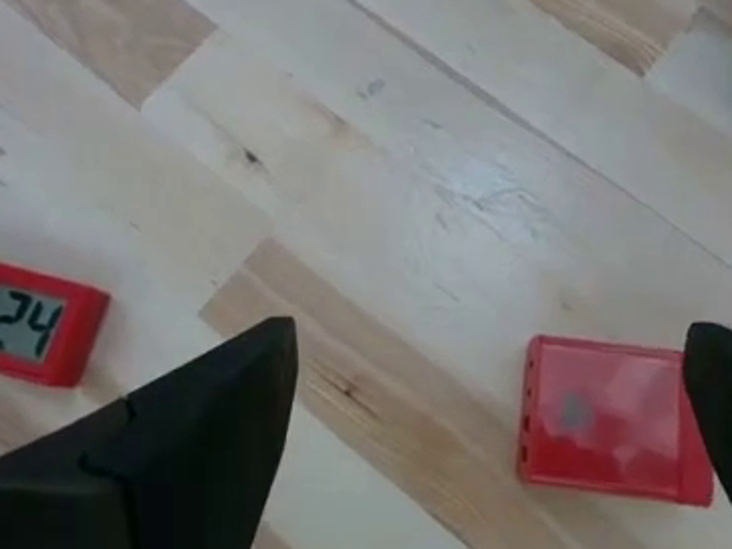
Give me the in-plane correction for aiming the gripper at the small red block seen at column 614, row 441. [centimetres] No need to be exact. Right 4 centimeters, down 7 centimeters
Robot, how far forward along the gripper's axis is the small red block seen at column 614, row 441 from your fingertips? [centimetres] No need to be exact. 7 centimeters
